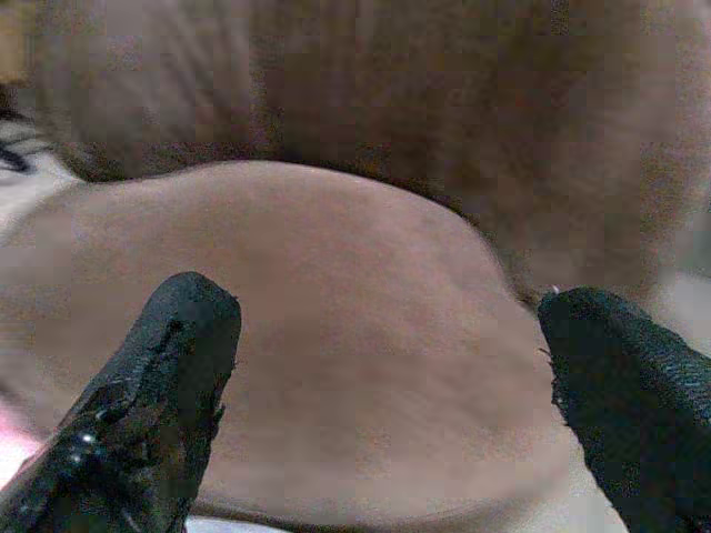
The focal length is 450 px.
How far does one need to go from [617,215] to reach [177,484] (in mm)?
412

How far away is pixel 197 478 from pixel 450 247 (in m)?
0.510

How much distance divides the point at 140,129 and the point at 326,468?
0.563 m

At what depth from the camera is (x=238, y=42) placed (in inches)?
26.83

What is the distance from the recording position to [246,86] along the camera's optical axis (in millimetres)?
704

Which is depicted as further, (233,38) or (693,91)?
(233,38)

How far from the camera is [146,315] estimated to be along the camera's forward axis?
77 millimetres

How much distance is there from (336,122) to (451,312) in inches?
14.62

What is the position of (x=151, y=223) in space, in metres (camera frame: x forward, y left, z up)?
(0.534, 0.240, 0.046)

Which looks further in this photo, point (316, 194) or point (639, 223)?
point (316, 194)

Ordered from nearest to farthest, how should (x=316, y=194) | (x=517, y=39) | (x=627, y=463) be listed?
(x=627, y=463)
(x=517, y=39)
(x=316, y=194)

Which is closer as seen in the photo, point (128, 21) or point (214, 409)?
point (214, 409)

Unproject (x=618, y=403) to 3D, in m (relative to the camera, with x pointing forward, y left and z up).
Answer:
(0.076, -0.044, -0.024)

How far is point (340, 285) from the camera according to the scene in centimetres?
46.1

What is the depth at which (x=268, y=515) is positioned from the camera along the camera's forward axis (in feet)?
1.069

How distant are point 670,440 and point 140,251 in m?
0.509

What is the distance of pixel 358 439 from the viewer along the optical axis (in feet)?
1.147

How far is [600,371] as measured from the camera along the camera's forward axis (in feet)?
0.266

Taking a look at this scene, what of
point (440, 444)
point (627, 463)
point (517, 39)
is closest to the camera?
point (627, 463)

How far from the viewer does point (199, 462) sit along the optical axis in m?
0.075

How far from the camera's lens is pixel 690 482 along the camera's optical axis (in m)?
0.061

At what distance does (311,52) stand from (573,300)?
66.6 cm

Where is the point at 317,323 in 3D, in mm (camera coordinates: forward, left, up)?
(419, 35, -56)
